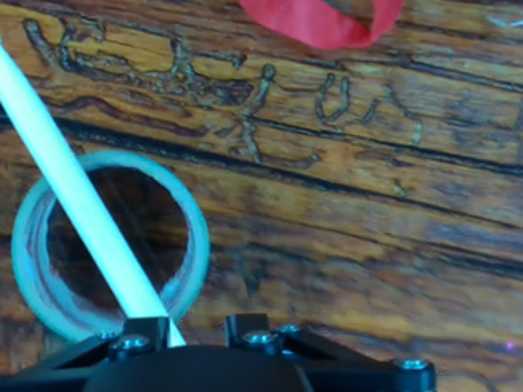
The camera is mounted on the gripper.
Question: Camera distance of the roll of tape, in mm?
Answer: 327 mm

